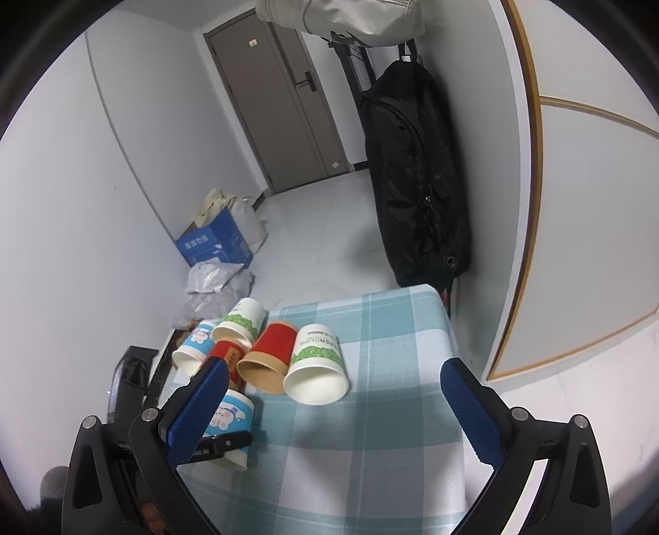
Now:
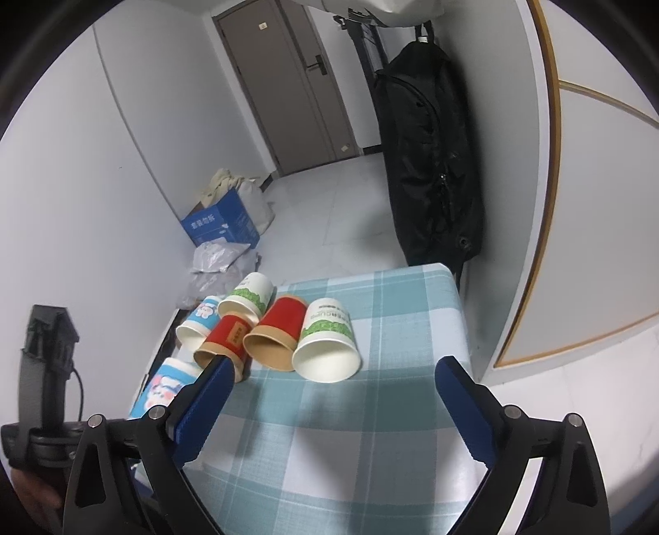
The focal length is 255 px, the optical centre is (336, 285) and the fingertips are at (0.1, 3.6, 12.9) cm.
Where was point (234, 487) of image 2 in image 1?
[233, 504]
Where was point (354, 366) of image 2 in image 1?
[342, 389]
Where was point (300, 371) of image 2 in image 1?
[292, 395]
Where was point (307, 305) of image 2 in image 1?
[297, 331]
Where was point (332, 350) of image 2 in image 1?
[321, 374]
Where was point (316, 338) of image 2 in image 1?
[305, 365]
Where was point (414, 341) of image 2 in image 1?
[401, 363]
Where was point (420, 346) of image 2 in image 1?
[407, 368]
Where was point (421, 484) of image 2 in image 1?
[411, 498]
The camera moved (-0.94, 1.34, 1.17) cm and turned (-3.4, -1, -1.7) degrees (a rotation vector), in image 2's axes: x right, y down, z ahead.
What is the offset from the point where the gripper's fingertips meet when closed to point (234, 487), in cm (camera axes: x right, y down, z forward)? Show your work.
Same point in image 1: (233, 504)
Lens distortion: too large to triangulate
Depth by eye ≈ 20.1 cm
Right of the camera ≈ -11.4 cm
Down from the camera ≈ 22.6 cm
Offset = (right, down, depth) - fingertips = (-11.4, 22.6, 20.1) - (0.1, 3.6, 12.9) = (-11.5, 19.0, 7.2) cm
If I closed now, would that point be between the fingertips? no
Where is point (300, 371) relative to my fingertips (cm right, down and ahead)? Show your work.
Same point in image 1: (292, 395)
Lens distortion: small
With the camera's turn undone = (292, 395) rotated by (3.4, 1, 1.7) degrees = (295, 376)
Shift in x = 295 - 300 = -5 px, too small to triangulate
Depth by eye ≈ 26.6 cm
Right of the camera ≈ -3.9 cm
Down from the camera ≈ 9.4 cm
Offset = (right, down, depth) - fingertips = (-3.9, 9.4, 26.6) - (0.1, 3.6, 12.9) = (-4.0, 5.8, 13.7) cm
If I closed now, would that point be between the fingertips? no
